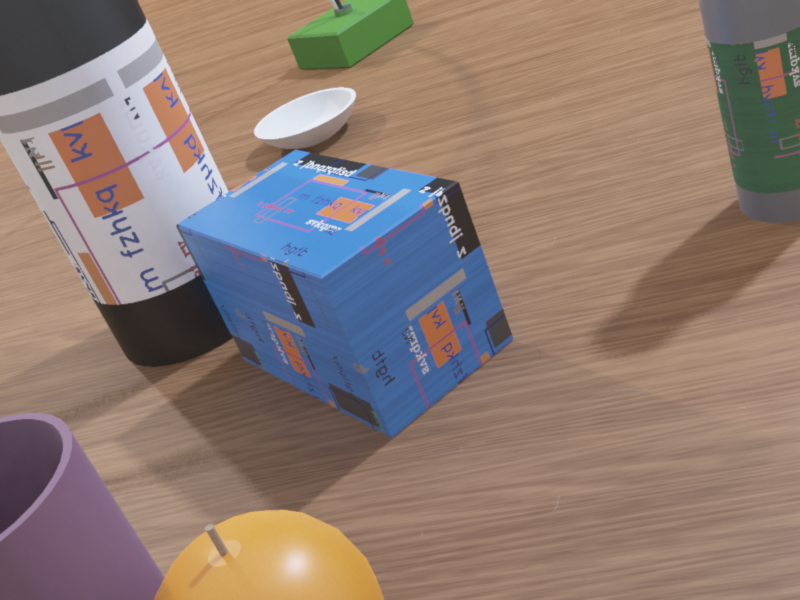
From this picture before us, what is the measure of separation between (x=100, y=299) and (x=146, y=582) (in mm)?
228

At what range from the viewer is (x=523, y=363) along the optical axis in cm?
43.3

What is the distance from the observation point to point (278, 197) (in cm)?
46.1

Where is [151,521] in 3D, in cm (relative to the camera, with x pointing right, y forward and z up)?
(-10.2, 42.9, -9.1)

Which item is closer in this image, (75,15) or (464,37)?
(75,15)

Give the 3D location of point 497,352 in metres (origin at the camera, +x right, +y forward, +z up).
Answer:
(0.042, 0.446, -0.022)

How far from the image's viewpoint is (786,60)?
0.42 m

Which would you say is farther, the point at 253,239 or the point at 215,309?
the point at 215,309

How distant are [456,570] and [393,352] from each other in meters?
0.10

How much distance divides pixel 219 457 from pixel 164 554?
55 mm

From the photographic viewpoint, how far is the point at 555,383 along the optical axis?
0.41 metres

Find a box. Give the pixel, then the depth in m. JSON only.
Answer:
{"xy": [351, 283], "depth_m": 0.391}

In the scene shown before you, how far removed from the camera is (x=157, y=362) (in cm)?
53.9

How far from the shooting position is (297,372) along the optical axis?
463mm

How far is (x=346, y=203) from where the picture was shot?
16.92 inches

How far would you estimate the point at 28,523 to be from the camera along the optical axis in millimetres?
290

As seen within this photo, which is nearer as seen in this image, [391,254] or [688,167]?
[391,254]

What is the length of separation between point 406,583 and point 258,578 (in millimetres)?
81
